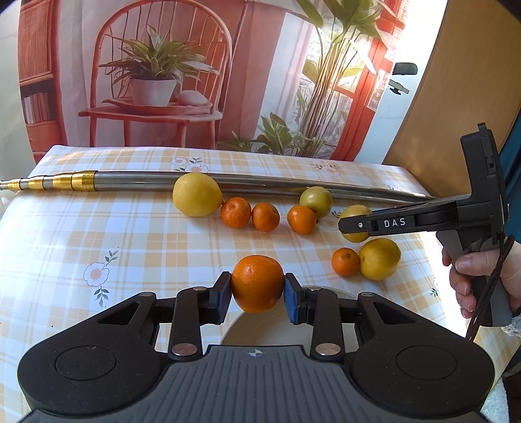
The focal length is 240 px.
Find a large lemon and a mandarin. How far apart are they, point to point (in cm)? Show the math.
Large lemon: at (198, 196), depth ≈ 28.1 cm
Mandarin: at (257, 276), depth ≈ 13.7 cm
Difference in the image plane ≈ 9.2 cm
Depth difference = 28.1 - 13.7 = 14.4 cm
Distance = √(difference in the image plane² + depth difference²) = √(9.2² + 14.4²) = 17.1 cm
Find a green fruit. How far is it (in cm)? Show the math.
Location: (317, 198)
Edges: (304, 190), (330, 209)
Size in the image = √((330 - 304)² + (209 - 190)²) = 32 px
Physical size ≈ 4.5 cm
Depth = focal length · physical size / size in the image = 240 · 4.5 / 32 = 33.8 cm
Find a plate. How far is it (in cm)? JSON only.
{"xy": [268, 328], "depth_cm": 20.9}
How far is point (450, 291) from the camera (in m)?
0.298
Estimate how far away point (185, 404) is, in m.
0.040
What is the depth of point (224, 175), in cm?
34.0
